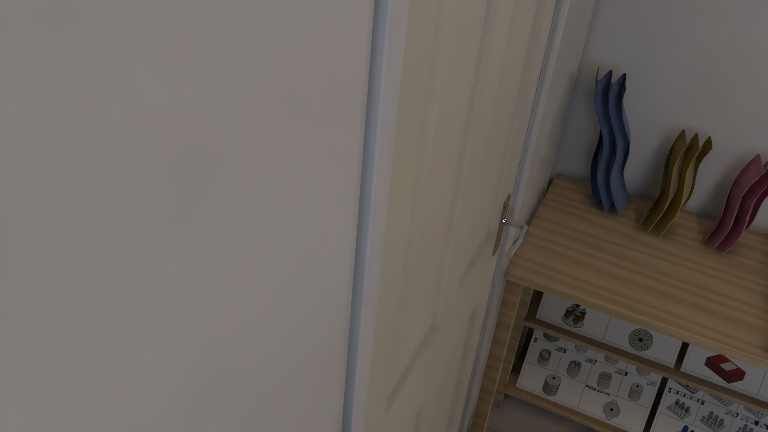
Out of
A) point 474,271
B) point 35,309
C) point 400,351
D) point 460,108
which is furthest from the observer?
point 474,271

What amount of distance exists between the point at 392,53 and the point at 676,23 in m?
1.458

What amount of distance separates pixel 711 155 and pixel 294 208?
1695 millimetres

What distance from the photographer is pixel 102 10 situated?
11.74 inches

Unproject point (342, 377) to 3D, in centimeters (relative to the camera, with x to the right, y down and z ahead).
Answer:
(-4.8, 18.6, 79.5)

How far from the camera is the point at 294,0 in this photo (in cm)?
44.0

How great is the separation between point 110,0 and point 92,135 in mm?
61

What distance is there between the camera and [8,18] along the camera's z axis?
0.846 feet

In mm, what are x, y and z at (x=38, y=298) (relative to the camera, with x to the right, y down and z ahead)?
(-158, 38, 317)

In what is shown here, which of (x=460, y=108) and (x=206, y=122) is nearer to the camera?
(x=206, y=122)

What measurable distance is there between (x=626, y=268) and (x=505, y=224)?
0.433 metres

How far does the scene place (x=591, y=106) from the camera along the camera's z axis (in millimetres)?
1989

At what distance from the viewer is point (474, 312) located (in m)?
1.643

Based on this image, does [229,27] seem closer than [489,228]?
Yes

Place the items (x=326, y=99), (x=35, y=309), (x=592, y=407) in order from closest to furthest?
1. (x=35, y=309)
2. (x=326, y=99)
3. (x=592, y=407)

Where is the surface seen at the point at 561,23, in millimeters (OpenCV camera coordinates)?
(349, -378, 1358)

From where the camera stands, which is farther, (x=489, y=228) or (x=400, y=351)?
(x=489, y=228)

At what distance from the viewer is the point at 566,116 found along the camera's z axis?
2036 millimetres

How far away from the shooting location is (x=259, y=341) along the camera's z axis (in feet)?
1.817

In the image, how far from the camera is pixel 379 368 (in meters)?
0.948

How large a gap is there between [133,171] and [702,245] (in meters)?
1.822

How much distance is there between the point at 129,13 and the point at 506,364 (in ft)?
6.949

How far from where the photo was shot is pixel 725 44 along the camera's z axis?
175.9 centimetres
